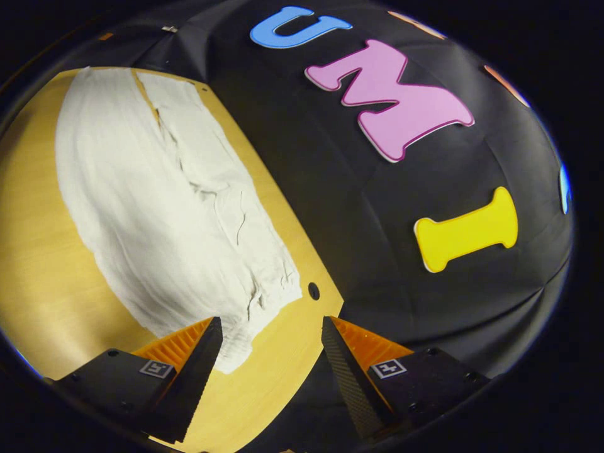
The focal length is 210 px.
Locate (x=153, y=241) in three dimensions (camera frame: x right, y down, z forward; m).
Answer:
(-0.197, 0.022, 0.215)

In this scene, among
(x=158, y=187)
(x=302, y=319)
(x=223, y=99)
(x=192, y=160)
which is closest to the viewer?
(x=158, y=187)

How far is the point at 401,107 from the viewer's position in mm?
350

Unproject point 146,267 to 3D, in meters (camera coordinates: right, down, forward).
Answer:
(-0.193, 0.059, 0.192)

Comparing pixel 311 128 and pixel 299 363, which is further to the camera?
pixel 311 128

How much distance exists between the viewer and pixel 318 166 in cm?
51.3

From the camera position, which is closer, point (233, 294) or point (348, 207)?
point (233, 294)

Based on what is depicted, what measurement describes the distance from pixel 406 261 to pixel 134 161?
644 millimetres

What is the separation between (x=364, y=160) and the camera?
1.467 ft

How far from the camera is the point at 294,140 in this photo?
51.3 centimetres

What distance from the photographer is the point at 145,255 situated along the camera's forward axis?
0.197m

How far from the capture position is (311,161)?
51.7 cm

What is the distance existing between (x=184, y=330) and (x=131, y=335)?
0.134 m

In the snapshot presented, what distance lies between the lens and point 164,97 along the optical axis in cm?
33.5

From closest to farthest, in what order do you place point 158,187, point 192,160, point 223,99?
1. point 158,187
2. point 192,160
3. point 223,99

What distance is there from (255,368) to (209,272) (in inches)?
8.07

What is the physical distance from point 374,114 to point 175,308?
571mm

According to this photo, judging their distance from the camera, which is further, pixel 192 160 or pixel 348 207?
pixel 348 207

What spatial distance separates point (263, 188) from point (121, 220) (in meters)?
0.389

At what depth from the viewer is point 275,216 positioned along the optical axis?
52.5 cm

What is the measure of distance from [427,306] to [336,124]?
2.049 feet

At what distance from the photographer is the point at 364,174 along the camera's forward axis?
461mm

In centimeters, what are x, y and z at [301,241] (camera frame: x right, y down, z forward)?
(0.0, 4.8, 58.0)
